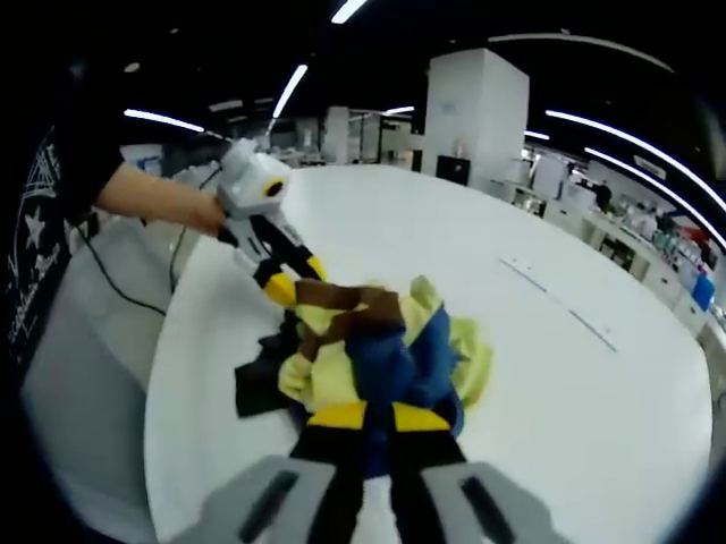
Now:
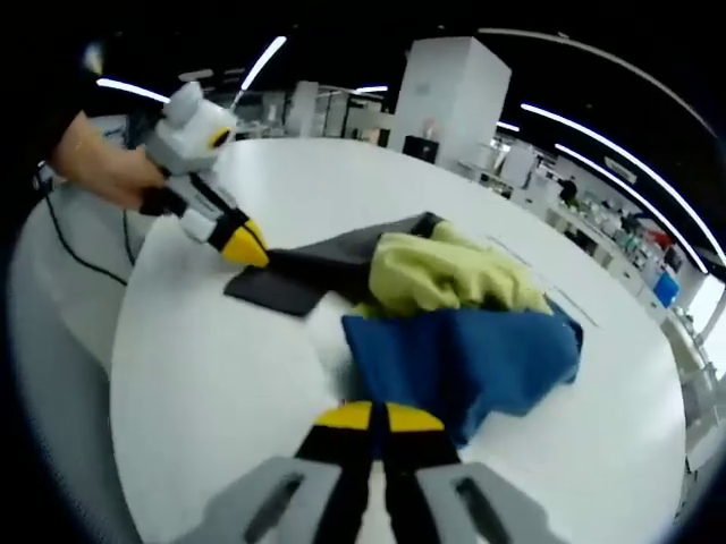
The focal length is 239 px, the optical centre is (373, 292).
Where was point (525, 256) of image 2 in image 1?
[541, 280]
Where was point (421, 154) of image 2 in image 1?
[454, 174]
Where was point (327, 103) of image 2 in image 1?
[360, 127]
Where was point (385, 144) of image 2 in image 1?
[419, 165]
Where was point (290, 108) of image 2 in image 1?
[324, 133]
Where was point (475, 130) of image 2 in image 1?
[504, 145]
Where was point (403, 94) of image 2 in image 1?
[430, 114]
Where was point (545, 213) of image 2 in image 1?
[580, 223]
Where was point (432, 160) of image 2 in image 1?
[465, 179]
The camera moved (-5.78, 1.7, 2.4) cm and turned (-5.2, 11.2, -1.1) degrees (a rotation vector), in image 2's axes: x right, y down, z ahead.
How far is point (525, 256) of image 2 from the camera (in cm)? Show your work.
Match in image 1: (541, 280)
Lens distortion: too large to triangulate
Estimated depth ≈ 39.9 cm
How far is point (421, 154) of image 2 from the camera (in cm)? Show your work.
Match in image 1: (454, 174)
Lens distortion: too large to triangulate
Estimated depth ≈ 236.8 cm
